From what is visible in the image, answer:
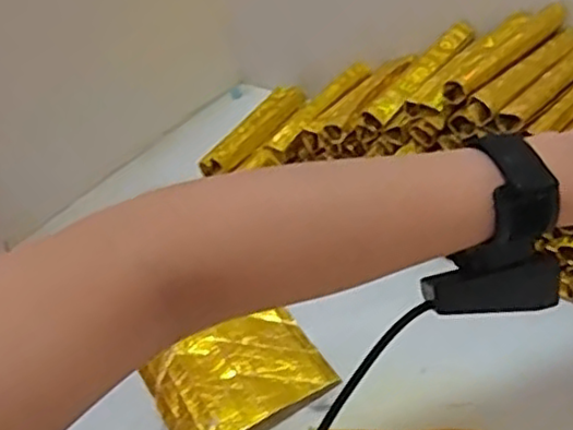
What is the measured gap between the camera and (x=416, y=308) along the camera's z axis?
37.7 cm

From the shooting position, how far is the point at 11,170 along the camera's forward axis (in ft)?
1.834

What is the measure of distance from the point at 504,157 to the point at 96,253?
0.181 metres

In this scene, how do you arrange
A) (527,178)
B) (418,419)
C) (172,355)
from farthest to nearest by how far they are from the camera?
(172,355), (418,419), (527,178)

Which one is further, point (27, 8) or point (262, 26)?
point (262, 26)

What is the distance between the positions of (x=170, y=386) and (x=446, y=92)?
0.902ft

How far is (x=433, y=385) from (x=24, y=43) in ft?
1.078

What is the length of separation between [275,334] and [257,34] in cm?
22.9

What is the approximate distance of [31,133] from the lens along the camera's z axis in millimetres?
542

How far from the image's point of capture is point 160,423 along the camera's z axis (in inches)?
19.86

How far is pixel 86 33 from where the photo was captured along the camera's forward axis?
1.648 ft

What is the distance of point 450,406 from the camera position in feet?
1.500

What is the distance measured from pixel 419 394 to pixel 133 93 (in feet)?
0.977

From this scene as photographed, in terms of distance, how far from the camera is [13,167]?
1.826 ft

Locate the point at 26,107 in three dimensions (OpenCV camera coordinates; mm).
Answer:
(-164, -69, 523)

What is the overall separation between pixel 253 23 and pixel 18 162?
0.632ft

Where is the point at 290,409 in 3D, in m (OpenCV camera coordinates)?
(0.004, 0.126, 0.476)

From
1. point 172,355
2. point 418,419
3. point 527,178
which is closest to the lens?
point 527,178

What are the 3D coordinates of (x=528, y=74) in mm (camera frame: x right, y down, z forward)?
(167, -98, 486)

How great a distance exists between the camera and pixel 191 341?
0.538 meters

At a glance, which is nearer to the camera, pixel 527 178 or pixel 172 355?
pixel 527 178

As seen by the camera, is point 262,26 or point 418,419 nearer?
point 418,419

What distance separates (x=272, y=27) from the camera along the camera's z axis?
583 mm
